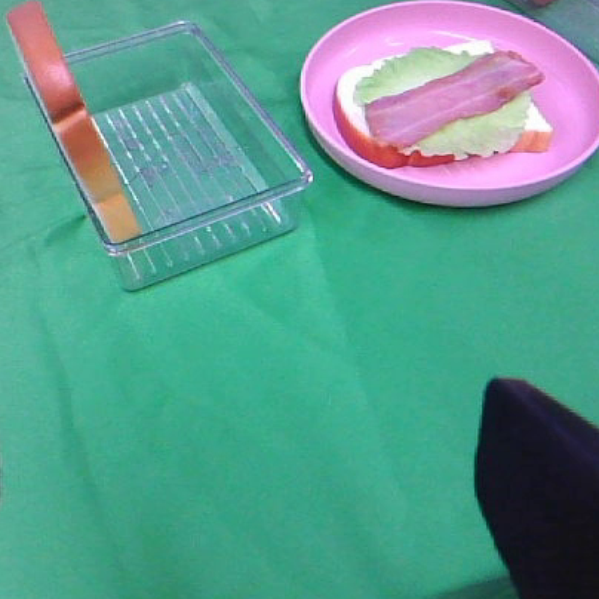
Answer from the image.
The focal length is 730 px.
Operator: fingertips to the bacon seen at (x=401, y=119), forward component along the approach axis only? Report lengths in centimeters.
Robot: 38.9cm
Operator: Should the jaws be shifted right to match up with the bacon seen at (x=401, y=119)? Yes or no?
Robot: yes
